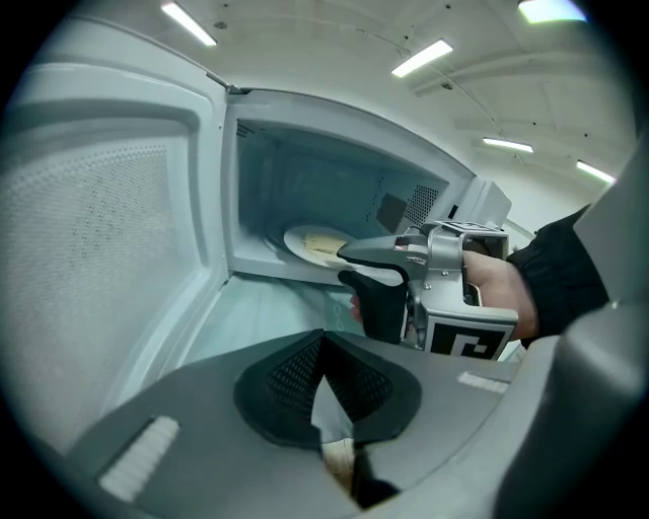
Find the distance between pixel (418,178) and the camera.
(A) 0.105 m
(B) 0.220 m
B
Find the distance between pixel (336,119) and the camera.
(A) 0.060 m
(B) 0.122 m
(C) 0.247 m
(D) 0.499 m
B
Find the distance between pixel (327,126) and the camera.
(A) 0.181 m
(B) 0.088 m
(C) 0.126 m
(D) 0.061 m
C
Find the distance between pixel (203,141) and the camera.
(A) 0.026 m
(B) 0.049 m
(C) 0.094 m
C
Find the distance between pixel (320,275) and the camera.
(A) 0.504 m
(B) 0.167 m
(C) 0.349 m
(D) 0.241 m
D
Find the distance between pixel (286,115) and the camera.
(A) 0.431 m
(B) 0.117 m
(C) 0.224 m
B
